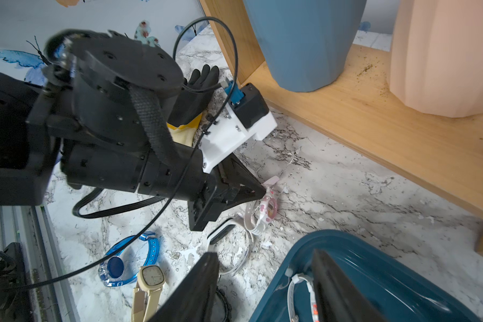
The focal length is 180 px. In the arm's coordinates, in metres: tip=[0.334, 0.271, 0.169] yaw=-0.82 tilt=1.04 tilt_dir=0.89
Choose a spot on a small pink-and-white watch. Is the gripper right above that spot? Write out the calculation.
Small pink-and-white watch: pixel (268, 207)
Spot straight below the gripper: (282, 270)
Gap right in the image ≈ -0.019 m
Gap up in the image ≈ 0.070 m
Image right, in the arm's axes = (cos(yaw), sin(yaw)) = (cos(-0.82), sin(-0.82)) = (0.682, -0.731)
Image up, in the arm's axes = (-sin(yaw), cos(yaw)) = (0.731, 0.682)
Move = gap right * image right + gap up * image up = -0.019 * (0.682, -0.731) + 0.070 * (0.731, 0.682) = (0.038, 0.062) m
Goal = tip + move = (0.334, 0.271) + (0.038, 0.062) = (0.372, 0.333) m
Length of the move = sqrt(0.038^2 + 0.062^2) = 0.073 m
Lined up (within 0.02 m)? 0.073 >= 0.02, so no
